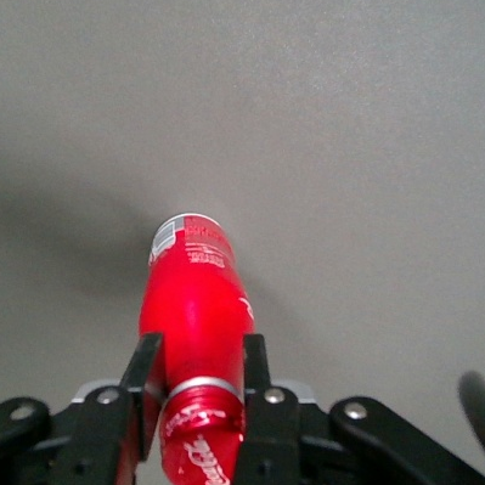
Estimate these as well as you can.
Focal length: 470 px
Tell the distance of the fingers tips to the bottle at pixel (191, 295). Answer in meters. 0.033 m
